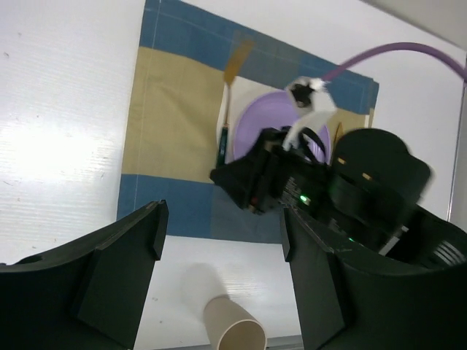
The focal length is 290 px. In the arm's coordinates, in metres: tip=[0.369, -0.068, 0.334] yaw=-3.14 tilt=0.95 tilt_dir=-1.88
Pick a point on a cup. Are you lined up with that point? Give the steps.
Cup: pixel (226, 319)
Going straight down, the gripper lands at: (149, 188)
Gap right in the image ≈ 0.103 m
Gap up in the image ≈ -0.189 m
Image right, in the arm's axes = (cos(yaw), sin(yaw)) = (cos(-3.14), sin(-3.14)) = (-1.000, -0.002)
Image up, in the arm's axes = (-sin(yaw), cos(yaw)) = (0.002, -1.000)
Move = gap right × image right + gap up × image up = 0.103 × (-1.000, -0.002) + (-0.189) × (0.002, -1.000) = (-0.103, 0.189) m
New position = tip + move = (0.369, -0.068) + (-0.103, 0.189) = (0.266, 0.121) m
Distance to move = √((-0.103)² + 0.189²) = 0.215 m
Lined up (within 0.02 m)? 0.215 ≥ 0.02, so no
